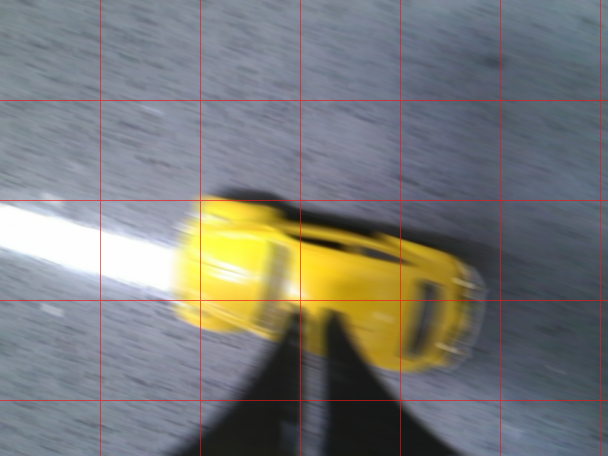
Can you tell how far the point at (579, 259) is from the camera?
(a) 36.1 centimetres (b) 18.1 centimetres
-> b
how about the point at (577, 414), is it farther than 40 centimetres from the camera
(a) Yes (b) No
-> b
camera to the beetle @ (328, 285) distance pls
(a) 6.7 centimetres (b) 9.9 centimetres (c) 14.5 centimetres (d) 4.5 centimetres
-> c
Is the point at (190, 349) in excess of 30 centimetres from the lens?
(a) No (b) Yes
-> a
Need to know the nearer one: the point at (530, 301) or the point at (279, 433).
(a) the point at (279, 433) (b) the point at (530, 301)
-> a
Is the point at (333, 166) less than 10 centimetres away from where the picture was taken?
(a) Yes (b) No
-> b
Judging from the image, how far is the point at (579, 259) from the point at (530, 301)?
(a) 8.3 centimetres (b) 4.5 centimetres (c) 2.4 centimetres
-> c
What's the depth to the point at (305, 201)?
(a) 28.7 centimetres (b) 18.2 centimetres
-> b
